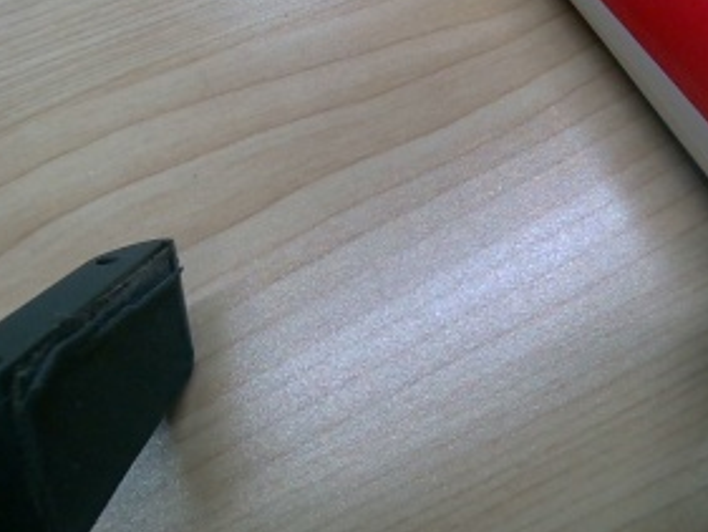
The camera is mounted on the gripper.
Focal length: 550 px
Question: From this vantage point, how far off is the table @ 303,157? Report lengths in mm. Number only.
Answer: 116

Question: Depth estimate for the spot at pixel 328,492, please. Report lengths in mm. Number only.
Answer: 91

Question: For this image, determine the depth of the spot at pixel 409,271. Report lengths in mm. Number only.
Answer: 105

